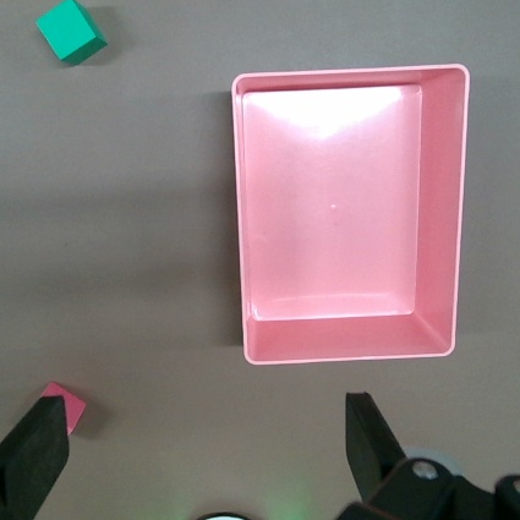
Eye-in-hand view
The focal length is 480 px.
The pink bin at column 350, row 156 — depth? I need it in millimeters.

591 millimeters

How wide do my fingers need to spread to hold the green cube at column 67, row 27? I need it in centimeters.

5.5 centimeters

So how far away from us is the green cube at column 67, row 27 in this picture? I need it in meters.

0.511 meters

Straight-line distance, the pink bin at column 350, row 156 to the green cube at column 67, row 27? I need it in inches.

14.1 inches

